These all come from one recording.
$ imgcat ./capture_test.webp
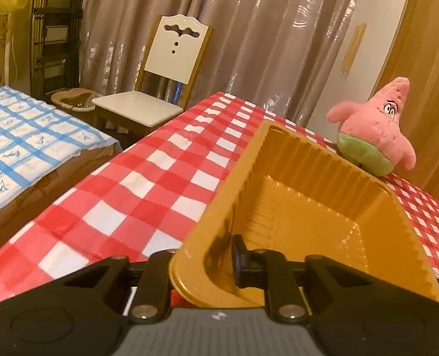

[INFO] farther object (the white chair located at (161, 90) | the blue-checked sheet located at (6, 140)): The white chair.
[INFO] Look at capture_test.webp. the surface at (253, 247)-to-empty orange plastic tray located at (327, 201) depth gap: 99 mm.
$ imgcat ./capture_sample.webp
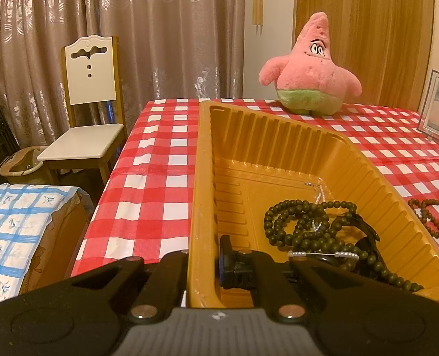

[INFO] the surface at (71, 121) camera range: 1307 mm.
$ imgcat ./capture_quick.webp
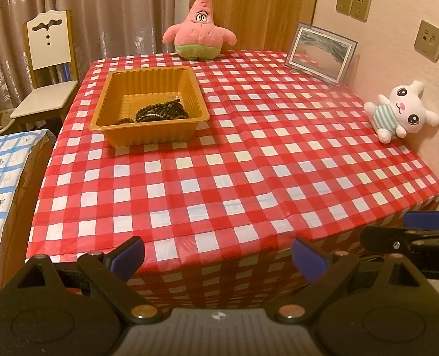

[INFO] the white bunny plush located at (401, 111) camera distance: 463 mm.
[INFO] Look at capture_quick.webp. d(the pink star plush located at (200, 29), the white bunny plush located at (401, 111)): 626 mm.
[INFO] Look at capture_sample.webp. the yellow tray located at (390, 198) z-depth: 204 mm.
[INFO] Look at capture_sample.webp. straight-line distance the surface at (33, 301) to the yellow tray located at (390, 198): 269 mm.
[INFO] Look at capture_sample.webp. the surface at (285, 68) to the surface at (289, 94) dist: 58 mm.
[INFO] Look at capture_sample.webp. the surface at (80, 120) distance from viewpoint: 1374 mm.
